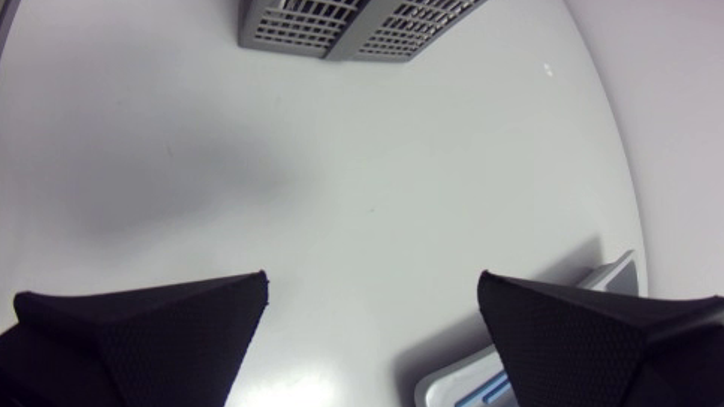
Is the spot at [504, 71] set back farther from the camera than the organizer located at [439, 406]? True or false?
true
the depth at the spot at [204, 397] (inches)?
2.6
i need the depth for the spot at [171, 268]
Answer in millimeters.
165
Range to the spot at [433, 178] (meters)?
0.263
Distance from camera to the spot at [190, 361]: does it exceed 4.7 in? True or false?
false
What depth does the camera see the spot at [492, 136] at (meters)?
0.311
